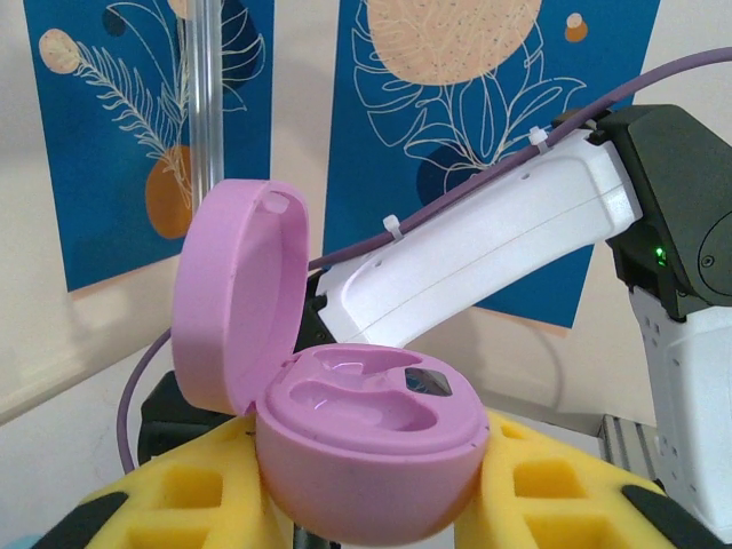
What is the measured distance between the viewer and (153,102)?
69.2 centimetres

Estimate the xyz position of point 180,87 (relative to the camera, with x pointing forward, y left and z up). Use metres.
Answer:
(0.735, 0.307, 0.307)

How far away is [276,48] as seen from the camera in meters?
0.715

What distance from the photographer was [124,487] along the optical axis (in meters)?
0.069

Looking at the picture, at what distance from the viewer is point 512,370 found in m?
0.718

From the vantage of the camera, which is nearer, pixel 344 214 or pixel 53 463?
pixel 53 463

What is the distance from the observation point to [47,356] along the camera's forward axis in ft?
2.005

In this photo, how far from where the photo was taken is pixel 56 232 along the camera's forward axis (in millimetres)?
588

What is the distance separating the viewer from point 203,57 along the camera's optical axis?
2.433 feet

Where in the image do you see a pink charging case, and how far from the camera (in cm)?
(368,440), 6.9 cm

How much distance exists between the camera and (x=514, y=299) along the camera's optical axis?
68.6cm

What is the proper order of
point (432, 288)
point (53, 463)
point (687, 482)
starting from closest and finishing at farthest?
point (432, 288) → point (687, 482) → point (53, 463)

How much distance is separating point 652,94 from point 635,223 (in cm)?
40.8

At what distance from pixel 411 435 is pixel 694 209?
224mm

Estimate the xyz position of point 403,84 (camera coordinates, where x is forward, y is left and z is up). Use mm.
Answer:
(660, -54, 279)

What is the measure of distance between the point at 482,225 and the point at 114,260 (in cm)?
62.9

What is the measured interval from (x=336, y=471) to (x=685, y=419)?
31.0 cm

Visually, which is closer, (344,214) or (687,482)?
(687,482)
